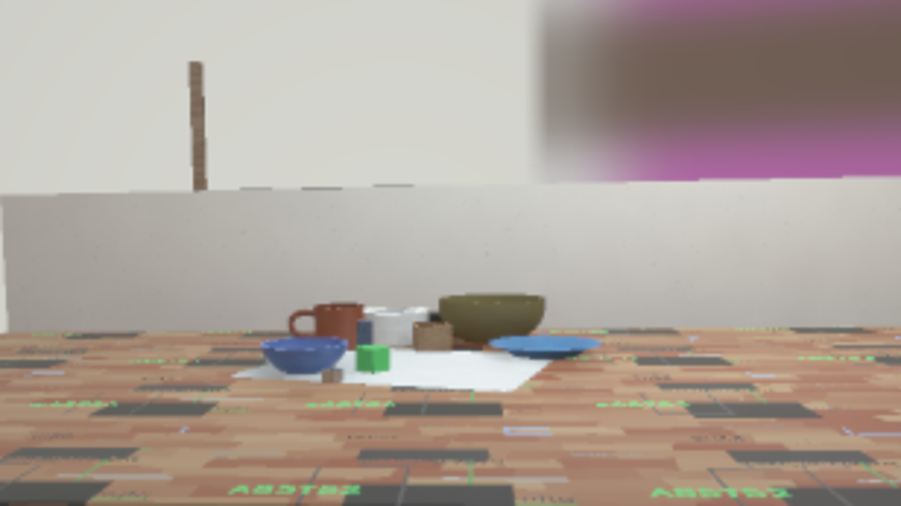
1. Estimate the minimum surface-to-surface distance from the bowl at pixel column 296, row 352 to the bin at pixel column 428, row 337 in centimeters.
about 14 centimetres
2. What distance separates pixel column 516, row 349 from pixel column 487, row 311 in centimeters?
about 14 centimetres
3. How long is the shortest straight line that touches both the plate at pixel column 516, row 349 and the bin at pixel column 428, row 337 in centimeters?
about 6 centimetres
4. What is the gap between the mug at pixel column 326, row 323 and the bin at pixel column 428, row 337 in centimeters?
about 7 centimetres
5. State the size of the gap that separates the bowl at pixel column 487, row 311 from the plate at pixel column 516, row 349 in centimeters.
about 2 centimetres
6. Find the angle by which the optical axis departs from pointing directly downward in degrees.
about 88 degrees
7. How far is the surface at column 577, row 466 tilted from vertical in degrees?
about 90 degrees
